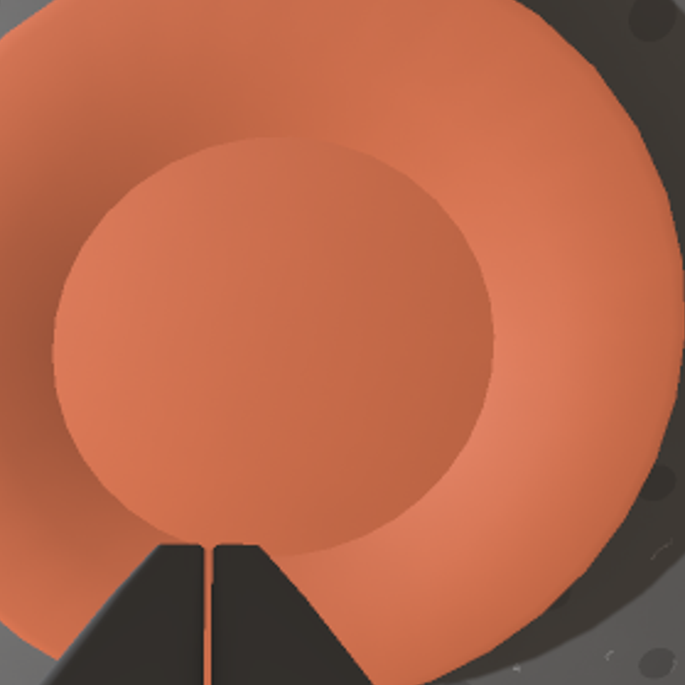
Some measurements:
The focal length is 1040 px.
| depth to the spot at (659, 268) | 25.2 centimetres |
| which nearer the spot at (65, 146) vs the spot at (384, 391) | the spot at (65, 146) |
| the spot at (65, 146) / the plate at (278, 300) distance | 6.2 centimetres |
| point-to-point distance the spot at (30, 317)–the spot at (659, 268) | 14.8 centimetres |
| measured depth of the plate at (278, 300) | 25.5 centimetres |
| straight-line distance the spot at (514, 293) to the spot at (178, 35) | 10.0 centimetres |
| distance from camera to the spot at (178, 35) | 22.4 centimetres |
